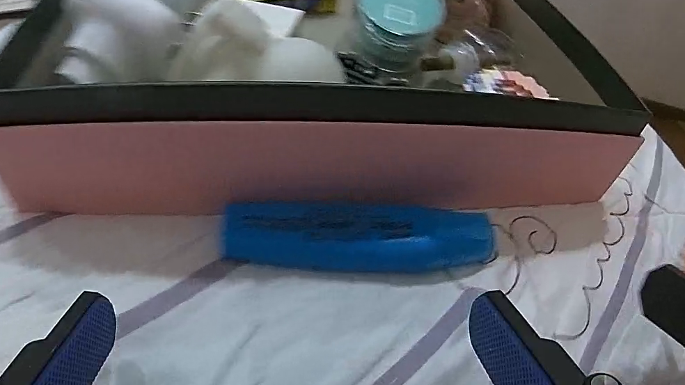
In camera-relative terms, what left/right, up/down and forward/back movement carries the blue case at (355, 237) to the position of the pink box at (299, 166)?
=> Left 2.0 cm / up 2.5 cm / back 0.4 cm.
Is the width of the blue case at (355, 237) over 1 cm? (Y/N)
=> Y.
